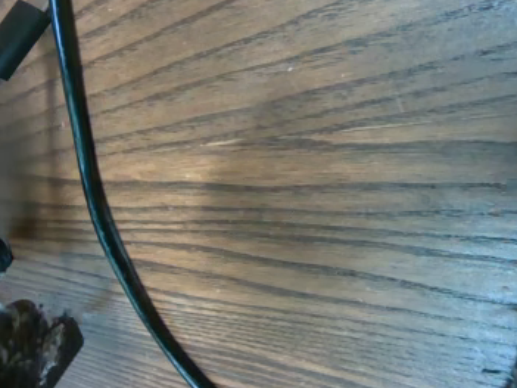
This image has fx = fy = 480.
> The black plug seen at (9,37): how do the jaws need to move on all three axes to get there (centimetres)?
Left 8.0 centimetres, then up 4.5 centimetres, then forward 6.3 centimetres.
